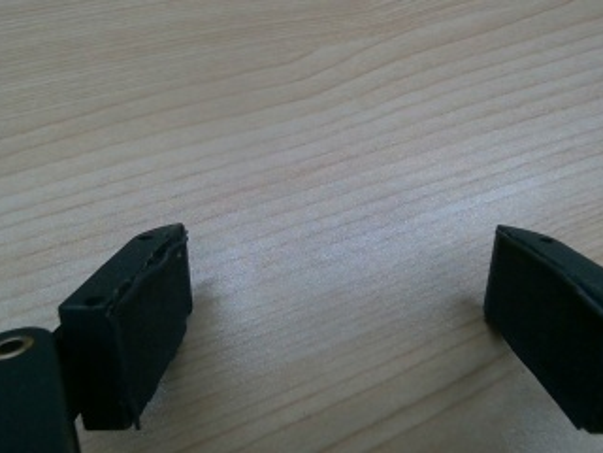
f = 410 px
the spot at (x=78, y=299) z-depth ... 0.062 meters
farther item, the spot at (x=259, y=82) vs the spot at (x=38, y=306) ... The spot at (x=259, y=82)
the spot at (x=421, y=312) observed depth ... 0.104 meters
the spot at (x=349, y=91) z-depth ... 0.142 meters
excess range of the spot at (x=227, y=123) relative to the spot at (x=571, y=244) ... 0.020 meters
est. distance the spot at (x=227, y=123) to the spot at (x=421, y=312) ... 0.084 meters
